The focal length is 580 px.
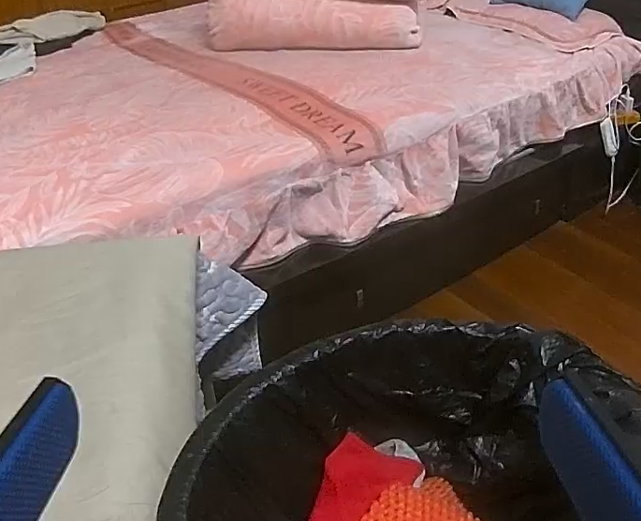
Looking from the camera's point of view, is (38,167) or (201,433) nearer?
(201,433)

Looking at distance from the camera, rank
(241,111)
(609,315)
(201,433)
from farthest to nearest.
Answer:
1. (609,315)
2. (241,111)
3. (201,433)

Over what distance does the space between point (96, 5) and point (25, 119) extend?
2.346 m

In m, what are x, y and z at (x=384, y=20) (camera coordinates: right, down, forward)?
(0.170, -0.626, 1.411)

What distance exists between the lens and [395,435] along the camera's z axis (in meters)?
0.485

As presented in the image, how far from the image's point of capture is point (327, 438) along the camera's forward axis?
0.462 m

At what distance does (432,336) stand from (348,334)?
68mm

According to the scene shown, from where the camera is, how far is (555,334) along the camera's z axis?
422 mm

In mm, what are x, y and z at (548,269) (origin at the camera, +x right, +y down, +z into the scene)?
(585, 29, 1398)

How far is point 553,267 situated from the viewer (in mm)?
1397

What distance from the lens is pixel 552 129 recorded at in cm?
137.0

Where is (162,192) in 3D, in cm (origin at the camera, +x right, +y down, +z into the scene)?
(-24.6, -10.4, 87.0)

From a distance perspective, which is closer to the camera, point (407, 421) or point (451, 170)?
point (407, 421)

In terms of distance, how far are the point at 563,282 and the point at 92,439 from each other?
1.228 metres

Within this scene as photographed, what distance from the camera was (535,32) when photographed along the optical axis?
1.577 meters

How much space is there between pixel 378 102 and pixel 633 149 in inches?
37.48

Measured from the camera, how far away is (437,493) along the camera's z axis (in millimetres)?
471

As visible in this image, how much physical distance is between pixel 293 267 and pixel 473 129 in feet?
1.663

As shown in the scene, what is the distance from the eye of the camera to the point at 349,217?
105.9cm

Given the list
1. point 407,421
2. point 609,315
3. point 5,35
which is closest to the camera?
point 407,421

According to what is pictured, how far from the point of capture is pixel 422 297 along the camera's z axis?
4.309 feet

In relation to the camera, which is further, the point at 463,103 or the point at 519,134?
the point at 519,134

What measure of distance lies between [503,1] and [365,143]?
1.190 metres
